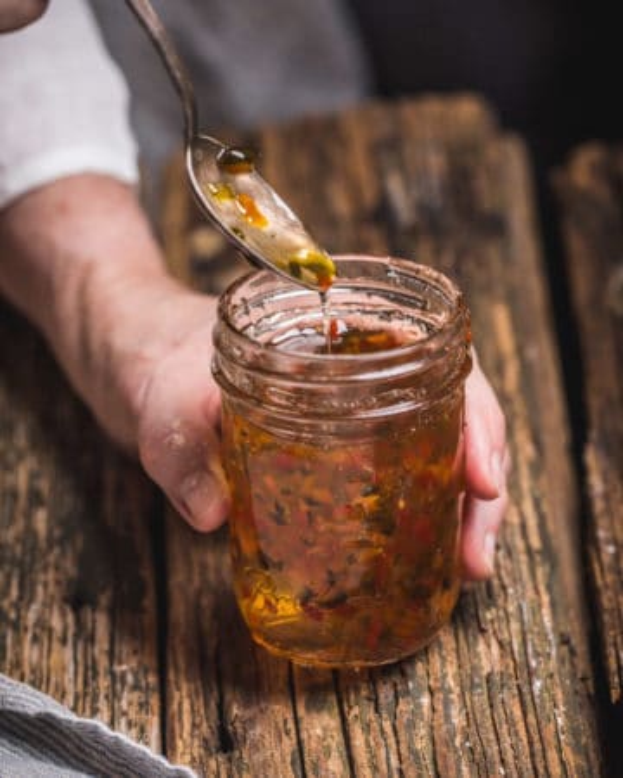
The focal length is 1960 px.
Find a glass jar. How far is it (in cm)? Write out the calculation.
Pixel: (345, 457)
Edge pixels: (345, 664), (348, 256)
Size in the image = sqrt((348 - 345)**2 + (664 - 256)**2) = 408 px
Actual size ~ 11.3 cm
Distance = focal length * actual size / size in the image = 1960 * 11.3 / 408 = 54.3 cm
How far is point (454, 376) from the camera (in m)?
0.537
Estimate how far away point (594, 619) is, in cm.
59.7
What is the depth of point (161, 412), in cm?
59.7
